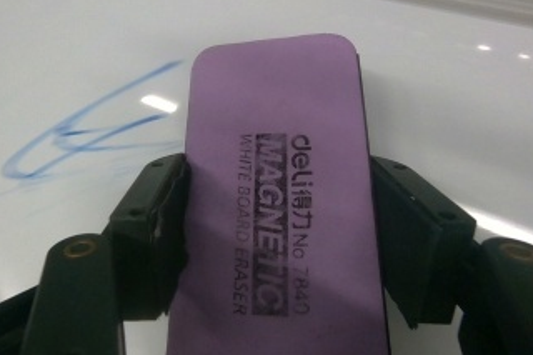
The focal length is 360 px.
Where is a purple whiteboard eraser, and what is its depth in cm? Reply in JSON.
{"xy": [278, 302], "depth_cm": 7.7}
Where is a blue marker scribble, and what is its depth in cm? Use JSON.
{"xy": [62, 132], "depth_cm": 14.6}
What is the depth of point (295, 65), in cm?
9.3
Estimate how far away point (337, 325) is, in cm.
7.4
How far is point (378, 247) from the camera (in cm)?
7.8
